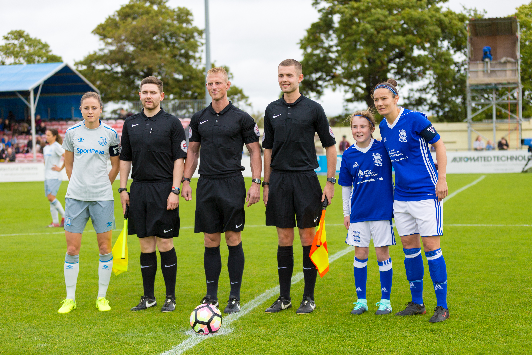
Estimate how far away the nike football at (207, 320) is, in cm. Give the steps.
Endpoints: (189, 319), (222, 318)
Actual span ≈ 26.5 cm
Span in the image = √((222 - 189)² + (319 - 318)²) = 33 px
Focal length ≈ 490 px
Distance = focal length × actual span / span in the image = 490 × 26.5 / 33 = 393.5 cm
